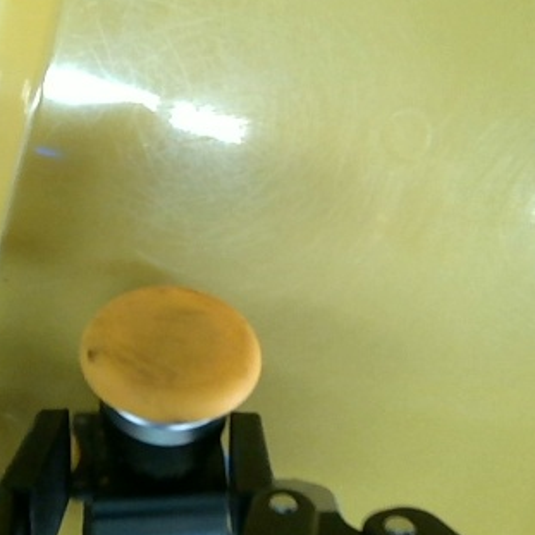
The yellow button has a width of 39 millimeters.
Looking through the camera, the yellow button is about 144 millimeters away.
